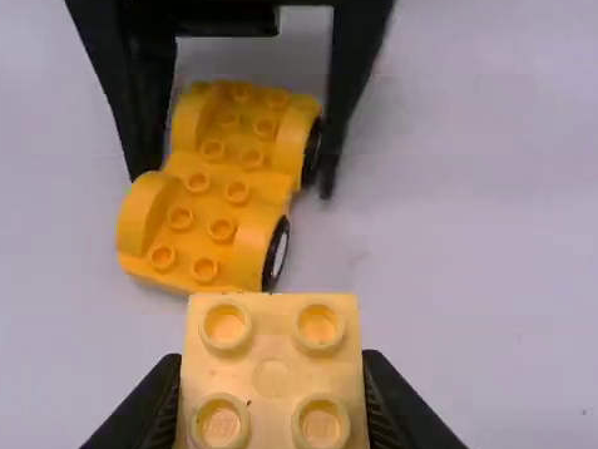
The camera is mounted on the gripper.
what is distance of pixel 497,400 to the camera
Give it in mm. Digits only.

170

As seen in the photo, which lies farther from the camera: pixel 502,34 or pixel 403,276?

pixel 502,34

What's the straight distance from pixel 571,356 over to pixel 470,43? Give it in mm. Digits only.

155

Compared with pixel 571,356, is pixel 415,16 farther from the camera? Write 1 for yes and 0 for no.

1

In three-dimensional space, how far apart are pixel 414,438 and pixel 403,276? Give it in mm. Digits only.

130

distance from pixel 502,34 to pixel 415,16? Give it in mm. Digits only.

44

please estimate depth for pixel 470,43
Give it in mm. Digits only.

247

